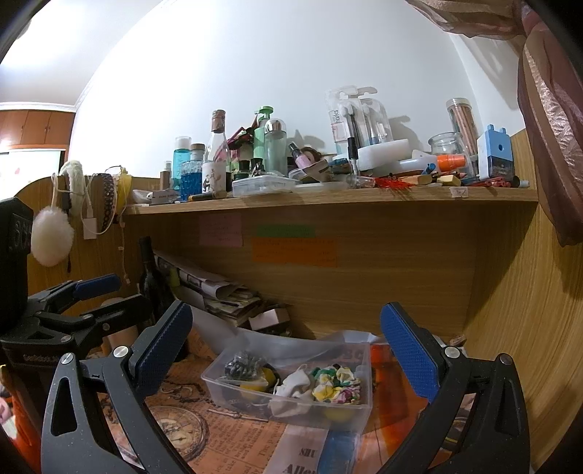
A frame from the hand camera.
depth at the spot at pixel (429, 106) (mm) = 349
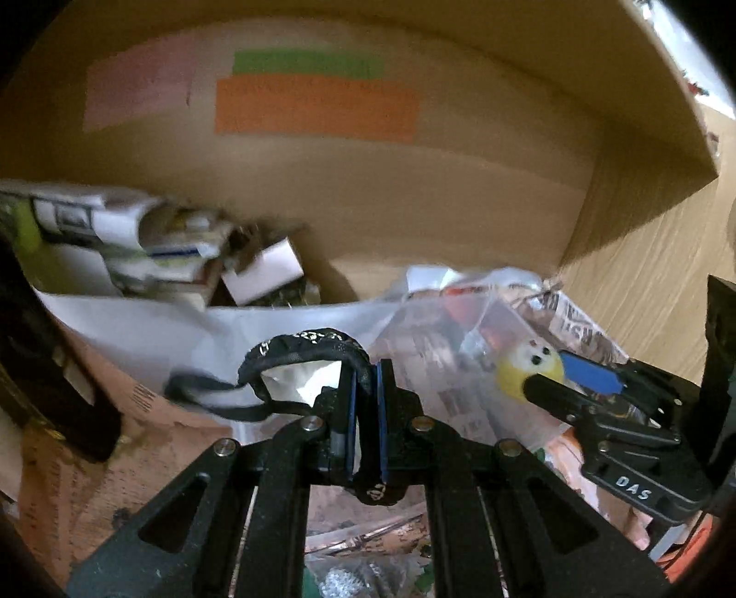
depth at the spot at pixel (446, 257) (mm) = 364
